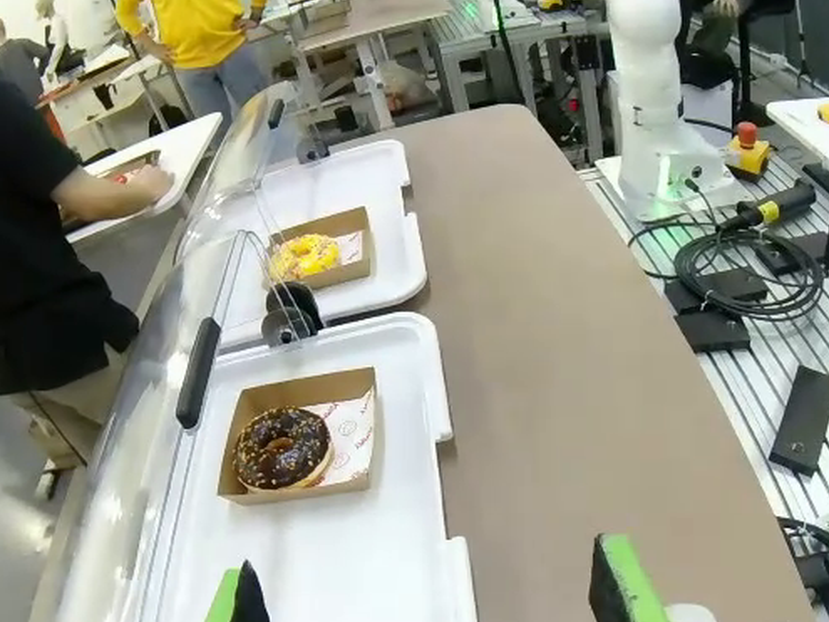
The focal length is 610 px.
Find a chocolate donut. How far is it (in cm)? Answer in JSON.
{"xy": [283, 446], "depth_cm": 54.5}
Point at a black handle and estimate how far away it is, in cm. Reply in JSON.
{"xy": [191, 396], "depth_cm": 35.7}
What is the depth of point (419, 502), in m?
0.49
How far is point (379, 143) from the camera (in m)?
0.97
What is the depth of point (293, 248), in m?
0.78
